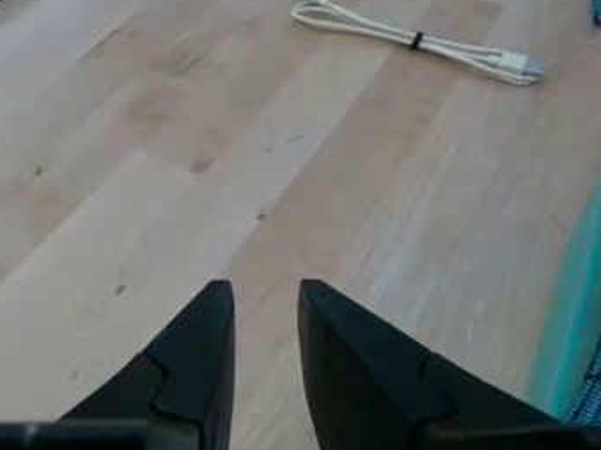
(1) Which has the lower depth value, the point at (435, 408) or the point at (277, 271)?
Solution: the point at (435, 408)
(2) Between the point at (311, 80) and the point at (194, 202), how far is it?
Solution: ~127 mm
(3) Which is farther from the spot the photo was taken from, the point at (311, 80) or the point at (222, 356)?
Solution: the point at (311, 80)
